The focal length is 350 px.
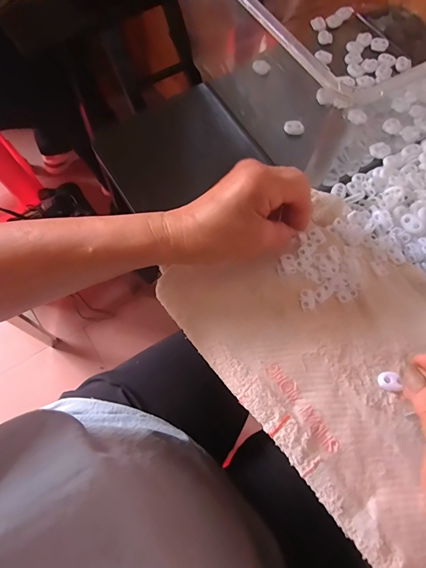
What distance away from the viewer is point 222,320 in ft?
1.029

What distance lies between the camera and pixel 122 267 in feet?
0.993

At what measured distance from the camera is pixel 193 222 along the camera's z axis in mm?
273

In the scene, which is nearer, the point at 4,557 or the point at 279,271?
the point at 4,557

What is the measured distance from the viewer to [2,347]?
102.0 cm

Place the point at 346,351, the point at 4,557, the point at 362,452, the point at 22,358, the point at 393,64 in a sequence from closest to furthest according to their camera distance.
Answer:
the point at 4,557
the point at 362,452
the point at 346,351
the point at 393,64
the point at 22,358

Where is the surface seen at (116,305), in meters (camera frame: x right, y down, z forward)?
(-0.295, 0.064, 1.084)

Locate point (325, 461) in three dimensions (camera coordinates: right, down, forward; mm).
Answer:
(84, 133, 266)

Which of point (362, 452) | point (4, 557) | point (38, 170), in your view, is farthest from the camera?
point (38, 170)

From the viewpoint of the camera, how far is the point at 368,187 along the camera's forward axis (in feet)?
1.231

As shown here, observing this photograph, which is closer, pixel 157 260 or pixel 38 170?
pixel 157 260

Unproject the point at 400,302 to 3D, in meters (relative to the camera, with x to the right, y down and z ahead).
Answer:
(0.169, 0.017, 0.320)

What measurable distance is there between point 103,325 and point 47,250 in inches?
33.82

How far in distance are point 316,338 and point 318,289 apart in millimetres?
46

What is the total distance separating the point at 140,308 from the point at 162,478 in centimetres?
83.6

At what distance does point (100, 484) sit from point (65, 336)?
0.926 meters

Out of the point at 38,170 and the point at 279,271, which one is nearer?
the point at 279,271

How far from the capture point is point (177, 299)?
1.079 ft

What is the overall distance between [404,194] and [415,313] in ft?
0.420

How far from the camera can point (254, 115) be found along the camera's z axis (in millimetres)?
388

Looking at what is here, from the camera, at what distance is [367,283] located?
0.326m

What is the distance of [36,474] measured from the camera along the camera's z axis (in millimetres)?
211

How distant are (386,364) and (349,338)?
3.6 cm
